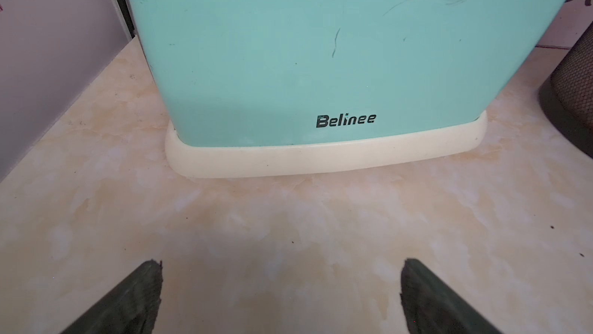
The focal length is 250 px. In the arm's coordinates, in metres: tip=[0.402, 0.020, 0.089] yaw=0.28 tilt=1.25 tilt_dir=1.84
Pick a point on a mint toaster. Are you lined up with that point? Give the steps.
Mint toaster: pixel (304, 34)
Spot straight below the gripper: (274, 320)
Offset right in the image ≈ 0.012 m
Offset up in the image ≈ 0.095 m
Image right, in the arm's axes = (cos(yaw), sin(yaw)) = (cos(0.28), sin(0.28)) = (0.961, 0.276)
Image up, in the arm's axes = (-sin(yaw), cos(yaw)) = (-0.276, 0.961)
Move = offset right × image right + offset up × image up = 0.012 × (0.961, 0.276) + 0.095 × (-0.276, 0.961) = (-0.015, 0.095) m
Goal = tip + move = (0.402, 0.020) + (-0.015, 0.095) = (0.387, 0.115) m
Length of the move = √((-0.015)² + 0.095²) = 0.096 m
Lined up (within 0.02 m)? 0.096 ≥ 0.02, so no
